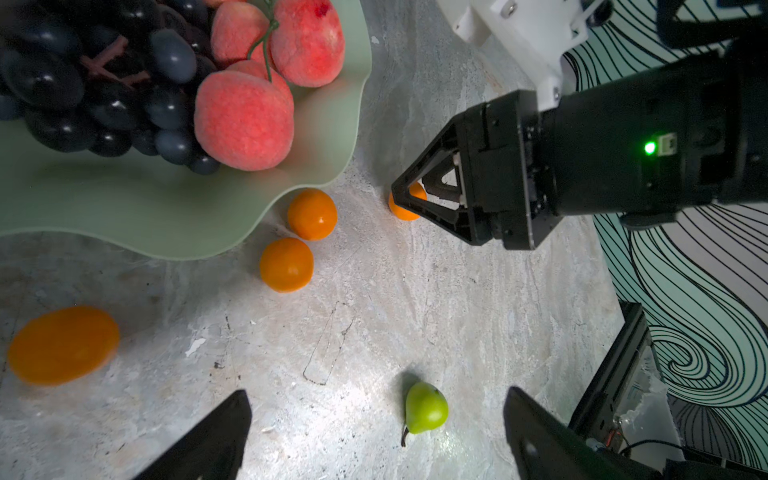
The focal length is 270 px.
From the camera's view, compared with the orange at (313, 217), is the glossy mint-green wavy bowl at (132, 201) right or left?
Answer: left
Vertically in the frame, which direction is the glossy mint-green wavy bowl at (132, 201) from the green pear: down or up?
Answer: up
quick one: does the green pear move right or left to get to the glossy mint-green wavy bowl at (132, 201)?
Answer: left
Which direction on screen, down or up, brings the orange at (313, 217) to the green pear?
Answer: down
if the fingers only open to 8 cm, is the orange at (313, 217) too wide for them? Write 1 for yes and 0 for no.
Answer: 0
